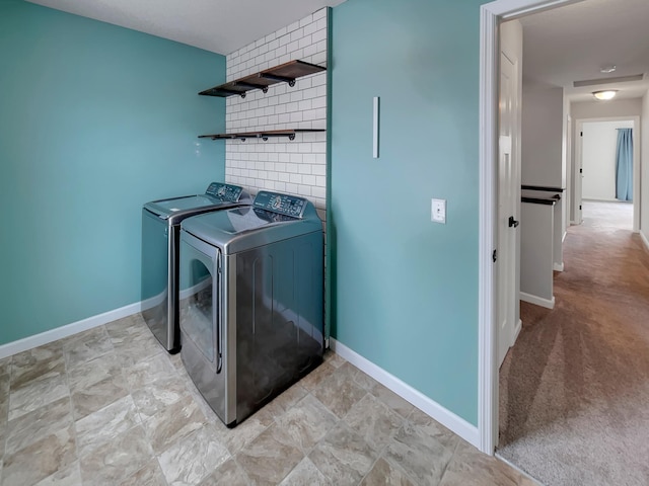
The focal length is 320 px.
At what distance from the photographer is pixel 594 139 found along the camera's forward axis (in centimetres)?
991

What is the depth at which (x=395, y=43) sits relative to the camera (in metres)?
1.75

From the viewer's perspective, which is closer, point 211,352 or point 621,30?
point 211,352

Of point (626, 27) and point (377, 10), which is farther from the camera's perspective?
point (626, 27)

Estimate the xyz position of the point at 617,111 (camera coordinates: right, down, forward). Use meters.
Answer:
(4.97, -2.23, 5.46)

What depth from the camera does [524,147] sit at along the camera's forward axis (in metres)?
3.72

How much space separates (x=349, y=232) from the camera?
2.15m

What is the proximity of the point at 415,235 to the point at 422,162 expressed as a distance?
390mm

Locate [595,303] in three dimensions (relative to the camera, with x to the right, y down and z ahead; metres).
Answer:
(2.67, 0.59, 3.17)

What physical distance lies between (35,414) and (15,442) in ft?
0.62

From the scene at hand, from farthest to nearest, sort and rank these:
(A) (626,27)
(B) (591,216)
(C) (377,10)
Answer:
(B) (591,216) → (A) (626,27) → (C) (377,10)

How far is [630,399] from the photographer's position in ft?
6.12

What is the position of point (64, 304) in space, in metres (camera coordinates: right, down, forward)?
(-2.01, 0.47, 2.48)

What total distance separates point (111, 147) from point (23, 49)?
2.44 ft

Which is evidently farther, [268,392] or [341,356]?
[341,356]

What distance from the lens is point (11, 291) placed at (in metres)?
2.25

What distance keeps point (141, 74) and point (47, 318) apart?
2.06 meters

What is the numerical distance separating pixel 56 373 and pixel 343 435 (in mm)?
1905

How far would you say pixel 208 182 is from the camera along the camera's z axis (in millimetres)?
3209

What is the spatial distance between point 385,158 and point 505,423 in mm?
1581

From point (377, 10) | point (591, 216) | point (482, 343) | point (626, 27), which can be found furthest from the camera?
point (591, 216)

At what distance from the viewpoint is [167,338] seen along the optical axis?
228 centimetres

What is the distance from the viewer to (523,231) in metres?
3.08
